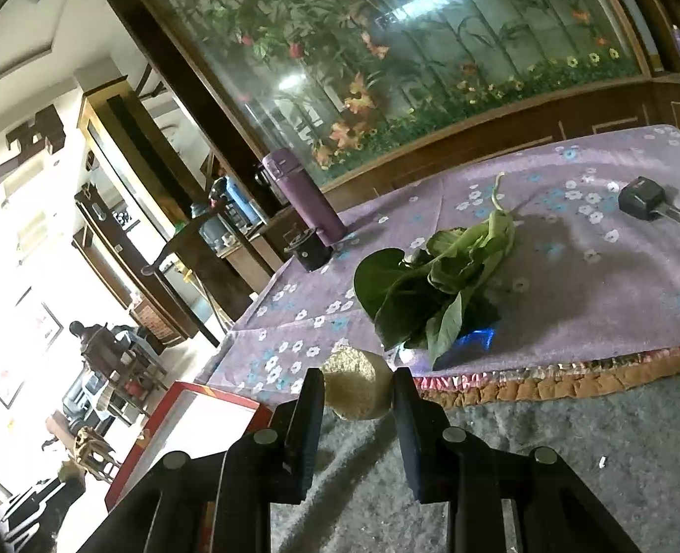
What depth does the camera see the point at <103, 174> at?
295.4 cm.
Please report the distance between the lens and the point at <168, 242>.
110.0 cm.
Compare the depth of the point at <586, 189> and the point at <153, 304>. Which is farther?
The point at <153, 304>.
